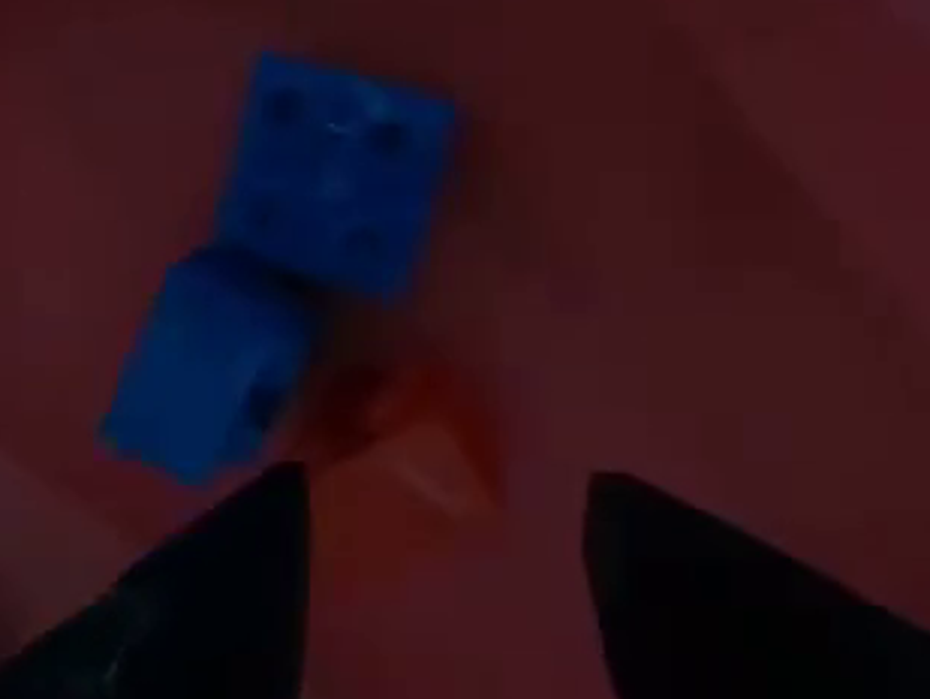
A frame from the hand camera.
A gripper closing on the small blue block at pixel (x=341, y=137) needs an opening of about 0.032 metres.
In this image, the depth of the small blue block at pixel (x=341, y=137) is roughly 0.150 metres.
